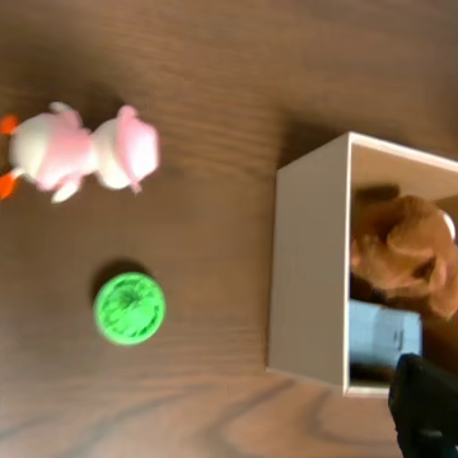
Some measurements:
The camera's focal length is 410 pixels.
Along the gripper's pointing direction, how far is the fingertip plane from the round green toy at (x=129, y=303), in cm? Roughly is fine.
The round green toy at (x=129, y=303) is 18 cm ahead.
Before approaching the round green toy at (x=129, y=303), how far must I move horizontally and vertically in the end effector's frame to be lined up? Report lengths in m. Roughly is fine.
The alignment correction needed for the round green toy at (x=129, y=303) in the gripper frame is 0.04 m to the left and 0.11 m down.
